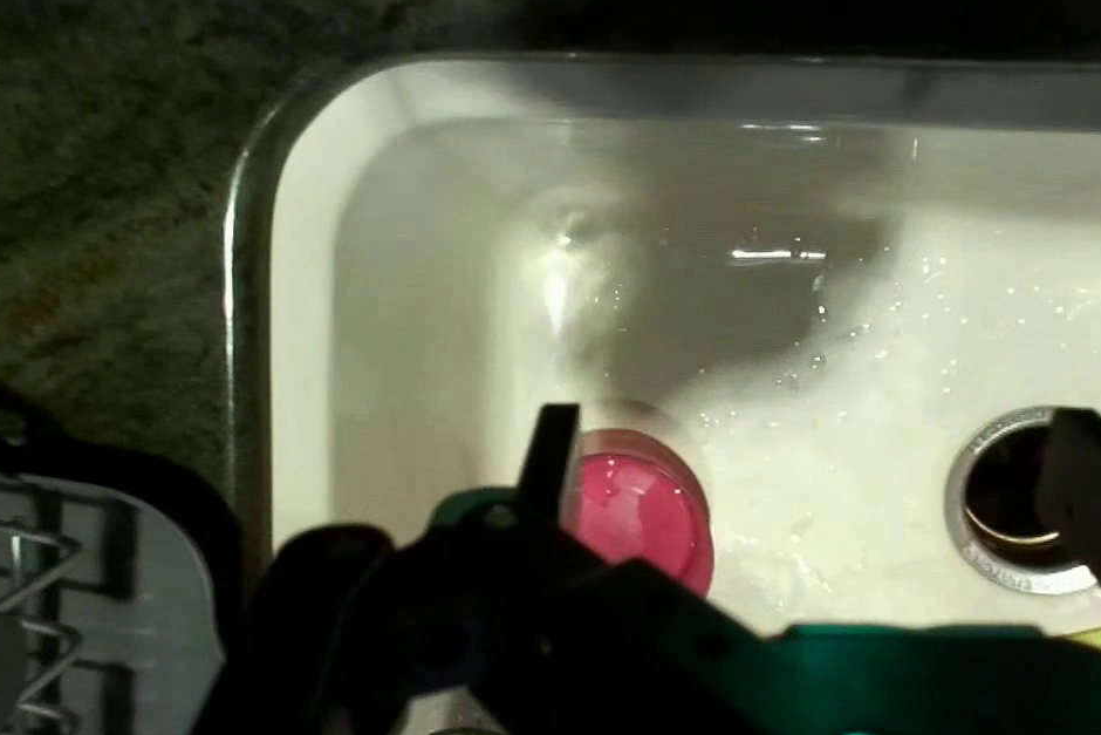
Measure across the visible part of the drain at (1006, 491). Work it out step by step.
Actual size ≈ 10.5 cm
Opposite edges: (990, 423), (1031, 592)
Apparent size = sqrt((1031 - 990)^2 + (592 - 423)^2) = 174 px
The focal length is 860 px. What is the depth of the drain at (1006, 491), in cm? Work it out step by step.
Distance = focal length * actual size / apparent size = 860 * 10.5 / 174 = 51.9 cm
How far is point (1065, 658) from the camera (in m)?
0.092
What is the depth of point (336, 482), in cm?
36.8
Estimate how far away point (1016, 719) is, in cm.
8.3
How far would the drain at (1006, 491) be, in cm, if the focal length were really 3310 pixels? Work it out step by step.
Distance = focal length * actual size / apparent size = 3310 * 10.5 / 174 = 199.7 cm
